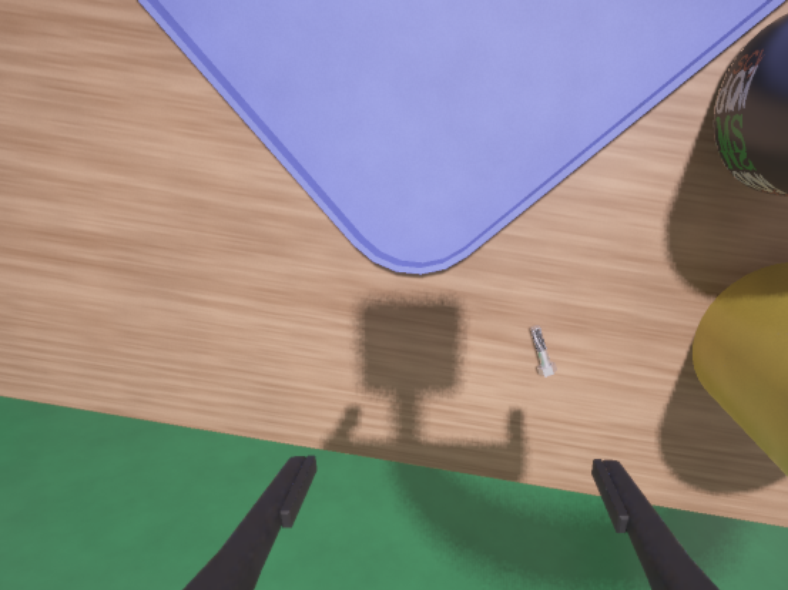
Operator: gap between jaw tips and the bolt located at (543, 354)? No need to be exact.
Robot: The gap is 11 cm.
Operator: would 20 cm of forward travel leave the gripper short of the surface at (663, 382)
True or false?
Robot: False
Operator: Does reaching the surface at (663, 382) mean moving the hand left or right?
Robot: My answer: right.
